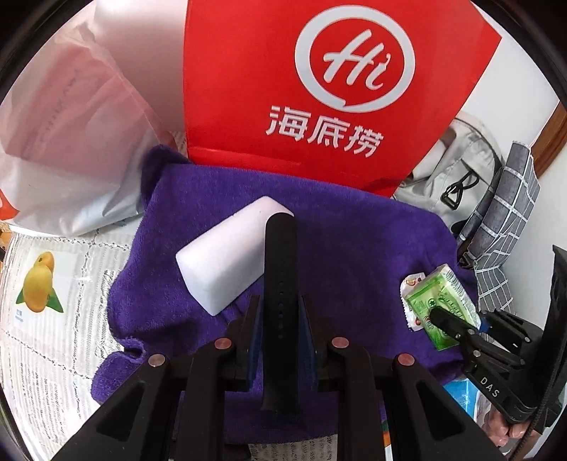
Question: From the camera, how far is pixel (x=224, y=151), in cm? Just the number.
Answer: 16.8

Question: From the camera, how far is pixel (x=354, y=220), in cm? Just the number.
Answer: 21.8

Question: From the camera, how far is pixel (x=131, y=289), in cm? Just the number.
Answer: 11.5

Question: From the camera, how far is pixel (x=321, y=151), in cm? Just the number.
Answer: 16.9

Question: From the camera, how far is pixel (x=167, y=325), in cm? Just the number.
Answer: 12.2

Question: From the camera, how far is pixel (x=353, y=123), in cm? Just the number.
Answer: 14.3

